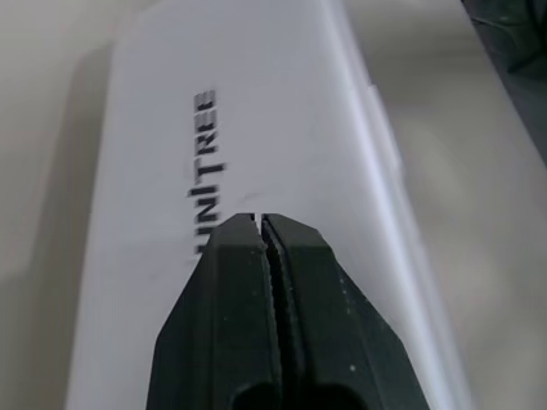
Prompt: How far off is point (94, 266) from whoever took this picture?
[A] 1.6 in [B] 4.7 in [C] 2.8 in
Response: B

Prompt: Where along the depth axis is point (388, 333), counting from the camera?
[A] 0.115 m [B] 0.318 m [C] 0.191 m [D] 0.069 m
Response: D

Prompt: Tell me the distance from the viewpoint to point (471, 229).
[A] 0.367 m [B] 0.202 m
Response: B

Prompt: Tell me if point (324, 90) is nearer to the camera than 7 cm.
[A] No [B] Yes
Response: A

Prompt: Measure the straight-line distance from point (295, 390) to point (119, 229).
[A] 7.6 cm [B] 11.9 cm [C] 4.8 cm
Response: A

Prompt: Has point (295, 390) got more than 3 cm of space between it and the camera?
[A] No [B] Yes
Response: B

